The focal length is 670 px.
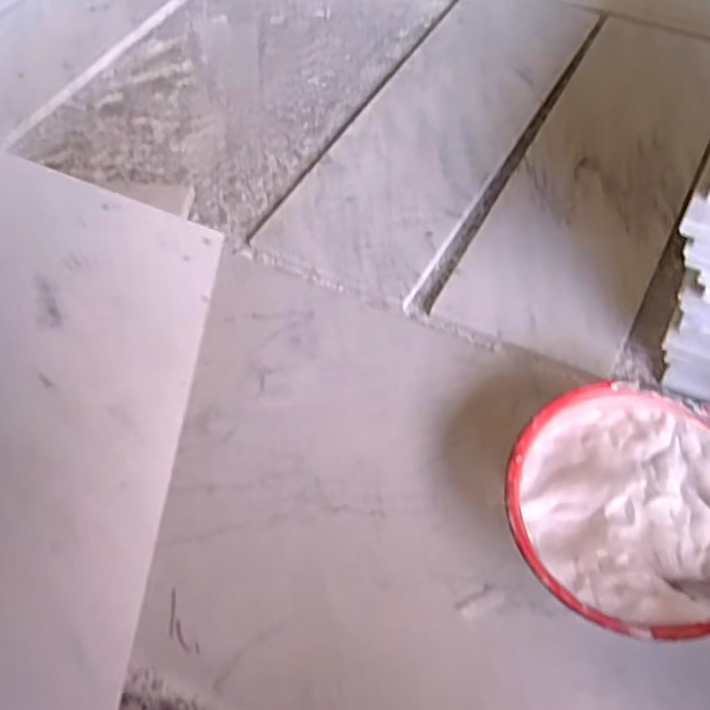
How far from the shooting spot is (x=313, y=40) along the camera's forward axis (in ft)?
2.625

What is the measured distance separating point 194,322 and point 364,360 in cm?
14.4

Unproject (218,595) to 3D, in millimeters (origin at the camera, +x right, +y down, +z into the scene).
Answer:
(-87, 156, 434)

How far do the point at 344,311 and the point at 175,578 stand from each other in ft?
0.784

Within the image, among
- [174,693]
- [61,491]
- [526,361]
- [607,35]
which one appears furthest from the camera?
[607,35]

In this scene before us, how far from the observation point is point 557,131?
668 millimetres

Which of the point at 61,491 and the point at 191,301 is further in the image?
the point at 191,301

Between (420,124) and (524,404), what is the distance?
0.329 metres

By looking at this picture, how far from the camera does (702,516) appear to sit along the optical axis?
39.3 centimetres

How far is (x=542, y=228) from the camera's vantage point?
0.595 metres

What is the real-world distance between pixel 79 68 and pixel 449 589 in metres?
0.688

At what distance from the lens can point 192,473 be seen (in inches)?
19.04

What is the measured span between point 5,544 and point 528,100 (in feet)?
1.969

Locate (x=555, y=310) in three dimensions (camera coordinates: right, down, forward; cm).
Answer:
(16.3, -3.4, 53.7)

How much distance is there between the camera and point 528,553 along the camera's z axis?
382mm

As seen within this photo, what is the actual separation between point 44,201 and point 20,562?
0.200 metres

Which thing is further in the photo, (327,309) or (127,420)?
(327,309)

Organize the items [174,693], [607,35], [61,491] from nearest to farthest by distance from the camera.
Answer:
[61,491] → [174,693] → [607,35]

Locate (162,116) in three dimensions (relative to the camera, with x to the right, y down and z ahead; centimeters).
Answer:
(-19.1, -23.8, 74.2)

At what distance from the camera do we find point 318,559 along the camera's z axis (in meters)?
0.440

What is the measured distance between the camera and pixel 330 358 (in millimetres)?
532

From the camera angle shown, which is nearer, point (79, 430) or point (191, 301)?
point (79, 430)

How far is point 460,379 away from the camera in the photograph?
20.12 inches
